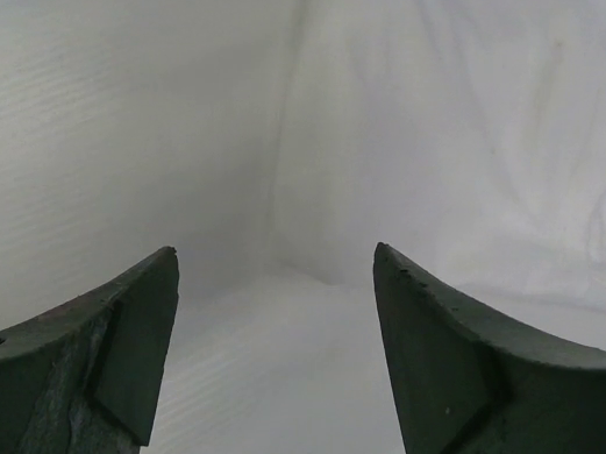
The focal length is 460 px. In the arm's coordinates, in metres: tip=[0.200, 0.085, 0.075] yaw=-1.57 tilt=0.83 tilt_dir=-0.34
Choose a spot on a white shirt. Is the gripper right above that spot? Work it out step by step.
White shirt: pixel (475, 113)
Going straight down, the gripper lands at: (230, 227)
Offset right in the picture ≈ 0.133 m
Offset up in the picture ≈ 0.057 m
Picture right, in the arm's axes = (cos(yaw), sin(yaw)) = (cos(-1.57), sin(-1.57)) = (0.001, -1.000)
Picture up, in the arm's axes = (-sin(yaw), cos(yaw)) = (1.000, 0.001)
Move = offset right × picture right + offset up × picture up = 0.133 × (0.001, -1.000) + 0.057 × (1.000, 0.001) = (0.057, -0.133) m
Goal = tip + move = (0.200, 0.085) + (0.057, -0.133) = (0.257, -0.048) m
Length of the move = √(0.057² + (-0.133)²) = 0.145 m
Lined up (within 0.02 m)? 0.145 ≥ 0.02, so no
